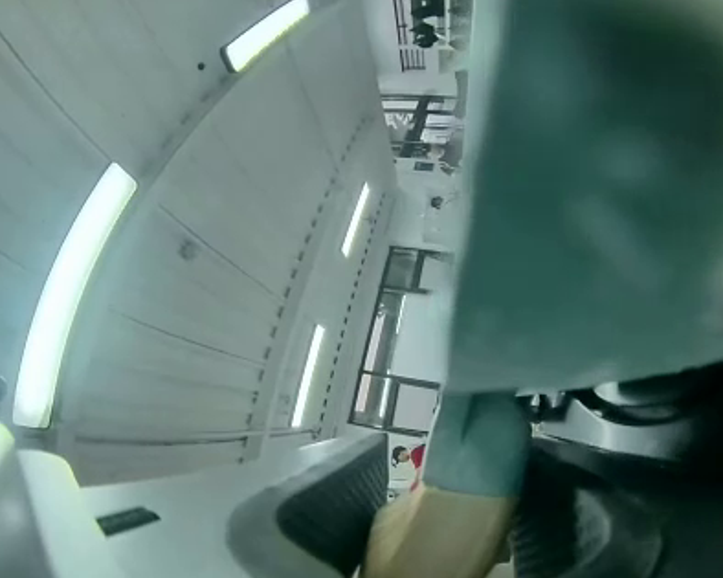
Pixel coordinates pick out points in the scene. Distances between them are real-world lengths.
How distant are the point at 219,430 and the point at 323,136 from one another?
330.4 cm

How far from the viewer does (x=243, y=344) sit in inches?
103.88

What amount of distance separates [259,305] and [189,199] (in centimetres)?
122.2

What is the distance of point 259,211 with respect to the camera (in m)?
2.61

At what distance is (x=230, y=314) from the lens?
2451mm

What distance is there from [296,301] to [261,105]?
6.442 feet

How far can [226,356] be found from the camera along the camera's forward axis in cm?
244.8

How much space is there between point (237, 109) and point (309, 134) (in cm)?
107.6

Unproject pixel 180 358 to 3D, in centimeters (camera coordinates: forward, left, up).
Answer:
(199.6, 138.1, -49.5)

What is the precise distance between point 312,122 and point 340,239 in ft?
4.87

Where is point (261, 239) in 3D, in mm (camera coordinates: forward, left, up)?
(2708, 965, 471)

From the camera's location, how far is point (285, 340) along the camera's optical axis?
3.02 meters

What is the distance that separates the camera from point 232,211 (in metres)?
2.30

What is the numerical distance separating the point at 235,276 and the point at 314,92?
2146mm

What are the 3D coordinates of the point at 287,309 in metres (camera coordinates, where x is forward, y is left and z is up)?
(3.164, 0.831, -0.219)

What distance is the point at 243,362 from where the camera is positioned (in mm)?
2642

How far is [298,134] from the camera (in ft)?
9.28

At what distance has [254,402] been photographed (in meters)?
2.81
